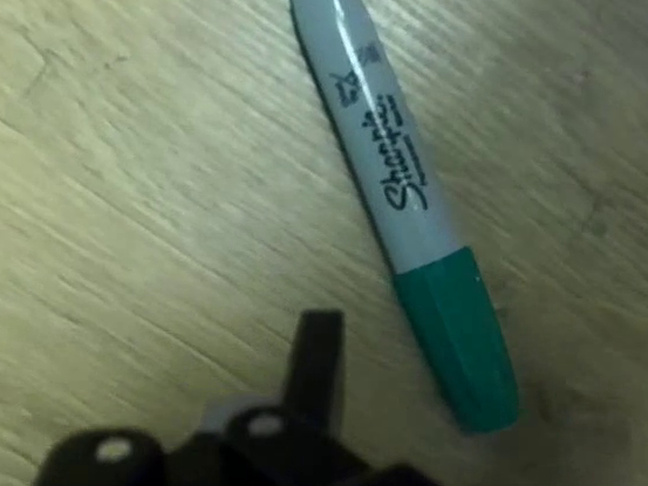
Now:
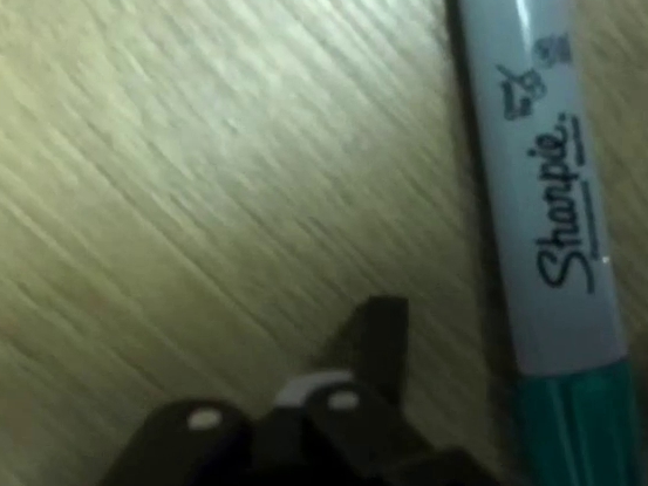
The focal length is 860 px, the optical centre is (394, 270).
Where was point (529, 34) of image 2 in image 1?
[349, 50]
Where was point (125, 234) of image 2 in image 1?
[121, 233]
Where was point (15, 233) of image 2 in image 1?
[52, 245]
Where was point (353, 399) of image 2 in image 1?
on the gripper
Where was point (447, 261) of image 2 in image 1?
[336, 210]
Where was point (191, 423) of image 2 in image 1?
on the gripper
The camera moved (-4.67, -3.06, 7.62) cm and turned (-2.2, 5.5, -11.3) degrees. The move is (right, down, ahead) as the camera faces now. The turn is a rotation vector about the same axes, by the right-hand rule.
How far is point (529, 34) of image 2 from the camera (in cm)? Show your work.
Match in image 1: (349, 50)
Lens distortion: small
Without the rotation = (349, 50) rotated by (2.2, -5.5, 11.3) degrees = (313, 0)
Parallax in x = 313 - 529 = -216 px
Pixels from centre = 313 - 394 = -81 px
Depth = (focal length * move right - pixels from centre * move ahead) / parallax = (860 * (-4.67) - (-81) * 7.62) / (-216) = (-4016.2 - (-617.22)) / (-216) = -3398.98 / (-216) = 15.7 cm
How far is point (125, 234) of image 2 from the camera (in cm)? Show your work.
Match in image 1: (121, 233)
Lens distortion: small
Without the rotation = (121, 233) rotated by (2.2, -5.5, 11.3) degrees = (43, 135)
Parallax in y = 135 - 234 = -99 px
Pixels from centre = 135 - 270 = -135 px
Depth = (focal length * move down - pixels from centre * move ahead) / parallax = (860 * (-3.06) - (-135) * 7.62) / (-99) = (-2631.6 - (-1028.7)) / (-99) = -1602.9 / (-99) = 16.2 cm
